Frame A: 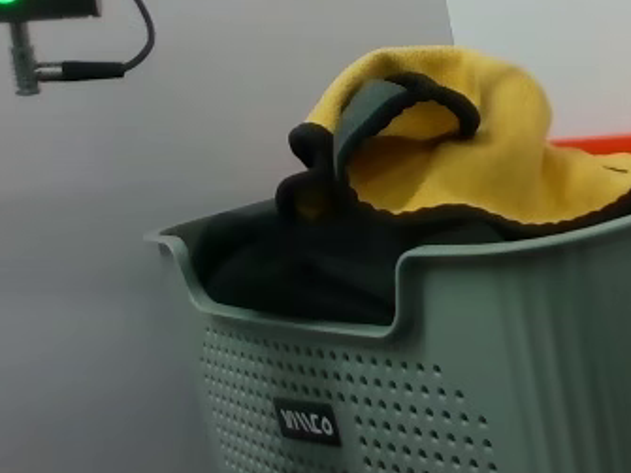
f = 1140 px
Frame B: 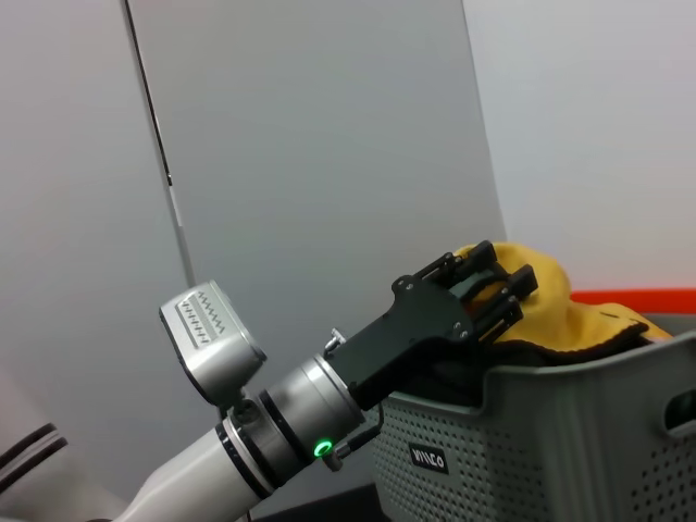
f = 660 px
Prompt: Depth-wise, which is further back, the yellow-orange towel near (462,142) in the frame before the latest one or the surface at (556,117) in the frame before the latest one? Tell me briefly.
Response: It would be the surface at (556,117) in the frame before the latest one.

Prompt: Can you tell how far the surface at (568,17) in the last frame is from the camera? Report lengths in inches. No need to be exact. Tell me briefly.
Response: Depth: 27 inches.

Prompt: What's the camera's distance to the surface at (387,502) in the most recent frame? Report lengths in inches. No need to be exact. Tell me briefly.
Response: 26 inches or so.

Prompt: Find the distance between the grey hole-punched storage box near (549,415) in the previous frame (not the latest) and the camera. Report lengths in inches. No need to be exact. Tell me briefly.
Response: Depth: 17 inches.

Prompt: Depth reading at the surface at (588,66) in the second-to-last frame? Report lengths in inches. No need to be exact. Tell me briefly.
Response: Its depth is about 28 inches.

